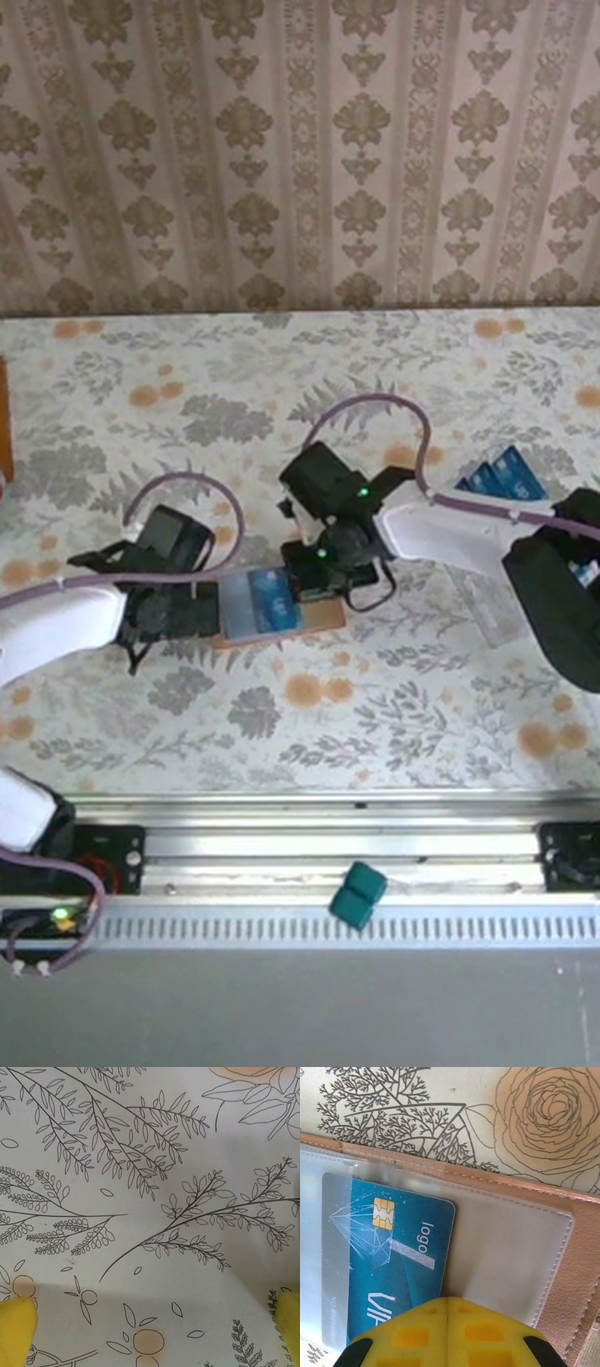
Along the camera's viewing axis, the blue card at (389, 1266) is 10 cm out.
The blue card at (389, 1266) and pixel (391, 1168) are 4 cm apart.
Straight-line distance, pixel (440, 1083) to pixel (555, 1287): 8 cm.
